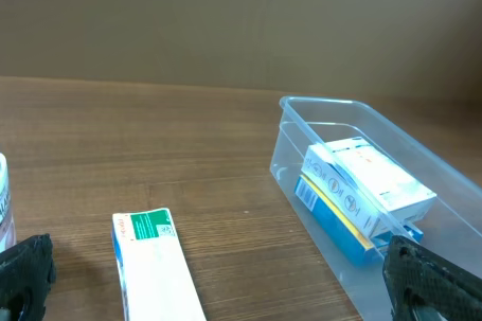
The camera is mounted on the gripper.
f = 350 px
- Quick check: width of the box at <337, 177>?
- approx. 11.4 centimetres
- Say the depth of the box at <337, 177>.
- approx. 33.2 centimetres
